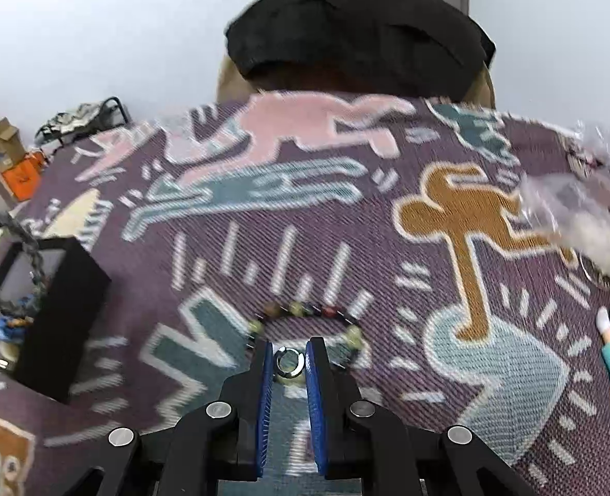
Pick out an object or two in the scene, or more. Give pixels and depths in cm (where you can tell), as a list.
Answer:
- ring (288, 360)
- worktop (514, 377): 15.7 cm

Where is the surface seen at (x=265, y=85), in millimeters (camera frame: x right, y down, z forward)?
(-65, -289, 511)

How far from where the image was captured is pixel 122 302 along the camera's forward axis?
0.222m

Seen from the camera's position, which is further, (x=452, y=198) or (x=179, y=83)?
(x=179, y=83)

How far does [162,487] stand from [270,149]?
331 millimetres

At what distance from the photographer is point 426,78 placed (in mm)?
436

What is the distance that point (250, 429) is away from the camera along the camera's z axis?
7.1 cm

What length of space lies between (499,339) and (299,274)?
148 mm

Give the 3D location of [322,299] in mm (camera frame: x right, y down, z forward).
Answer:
(12, 34, 210)

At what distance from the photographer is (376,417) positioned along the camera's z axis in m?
0.073

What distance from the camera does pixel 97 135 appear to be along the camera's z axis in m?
0.405

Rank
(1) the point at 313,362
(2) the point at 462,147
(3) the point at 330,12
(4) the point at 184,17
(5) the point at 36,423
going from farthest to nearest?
(4) the point at 184,17 > (3) the point at 330,12 > (2) the point at 462,147 > (5) the point at 36,423 > (1) the point at 313,362

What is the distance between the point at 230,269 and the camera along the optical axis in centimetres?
23.3

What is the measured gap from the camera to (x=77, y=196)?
1.107ft

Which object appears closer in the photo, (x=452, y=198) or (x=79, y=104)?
(x=452, y=198)

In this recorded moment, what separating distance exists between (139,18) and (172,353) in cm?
174.3

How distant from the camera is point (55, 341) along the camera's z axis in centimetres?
16.5

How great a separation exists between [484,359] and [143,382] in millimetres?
222
